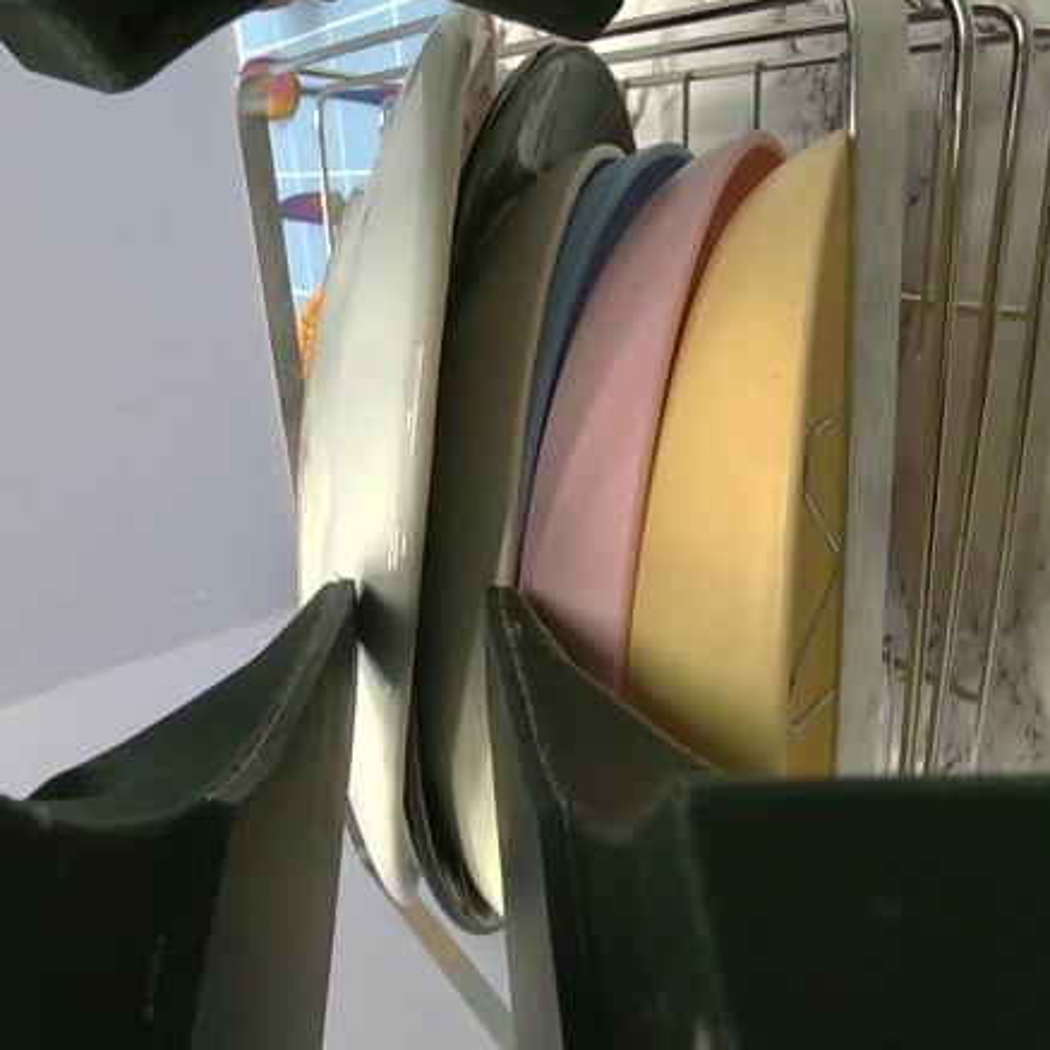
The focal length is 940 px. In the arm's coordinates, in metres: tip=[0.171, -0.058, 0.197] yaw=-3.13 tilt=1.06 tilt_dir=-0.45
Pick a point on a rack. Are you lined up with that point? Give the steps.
Rack: pixel (948, 89)
Where the gripper would land if it went straight down: (426, 604)
Error right in the picture ≈ -0.051 m (measured in the arm's xy plane; from this camera angle, the point appears right of the landing spot)
Error up in the picture ≈ 0.066 m
Picture right, in the arm's axes = (cos(yaw), sin(yaw)) = (cos(-3.13), sin(-3.13)) = (-1.000, -0.012)
Picture up, in the arm's axes = (-sin(yaw), cos(yaw)) = (0.012, -1.000)
Move = error right × picture right + error up × picture up = -0.051 × (-1.000, -0.012) + 0.066 × (0.012, -1.000) = (0.052, -0.065) m
New position = tip + move = (0.171, -0.058) + (0.052, -0.065) = (0.223, -0.123) m
Length of the move = √(0.052² + (-0.065)²) = 0.083 m
Lined up (within 0.02 m)? 0.083 ≥ 0.02, so no
